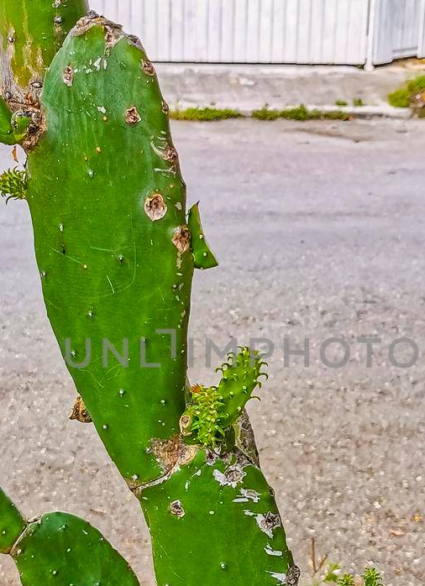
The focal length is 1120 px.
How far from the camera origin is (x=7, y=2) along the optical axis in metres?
1.15

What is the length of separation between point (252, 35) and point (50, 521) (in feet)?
28.6

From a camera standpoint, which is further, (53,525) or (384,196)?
(384,196)

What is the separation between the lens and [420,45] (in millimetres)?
10553

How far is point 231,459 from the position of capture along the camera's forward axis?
1032 millimetres

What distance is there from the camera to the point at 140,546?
2770mm

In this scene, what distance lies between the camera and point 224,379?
98 centimetres

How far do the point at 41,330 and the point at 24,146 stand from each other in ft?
10.4

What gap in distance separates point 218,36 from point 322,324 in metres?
5.88

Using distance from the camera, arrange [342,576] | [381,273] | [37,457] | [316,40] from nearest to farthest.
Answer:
[342,576]
[37,457]
[381,273]
[316,40]

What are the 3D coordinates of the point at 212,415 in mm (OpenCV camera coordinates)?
(0, 110, 993)

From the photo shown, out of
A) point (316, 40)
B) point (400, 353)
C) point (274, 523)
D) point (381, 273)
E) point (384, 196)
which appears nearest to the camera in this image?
point (274, 523)

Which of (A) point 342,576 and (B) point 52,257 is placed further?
(A) point 342,576

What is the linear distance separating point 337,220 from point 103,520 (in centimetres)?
306

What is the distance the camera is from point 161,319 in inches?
41.2

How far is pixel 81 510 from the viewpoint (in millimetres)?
2965

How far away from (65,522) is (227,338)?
8.70 ft

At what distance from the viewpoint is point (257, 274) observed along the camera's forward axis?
15.7 feet

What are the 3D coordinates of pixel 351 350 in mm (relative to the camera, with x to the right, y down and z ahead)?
(502, 208, 4017)

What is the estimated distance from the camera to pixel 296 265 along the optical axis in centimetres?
491

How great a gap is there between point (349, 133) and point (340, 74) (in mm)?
1833

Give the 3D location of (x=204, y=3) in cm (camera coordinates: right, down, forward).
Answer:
(-6, -242, 952)

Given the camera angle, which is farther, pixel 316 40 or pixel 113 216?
pixel 316 40
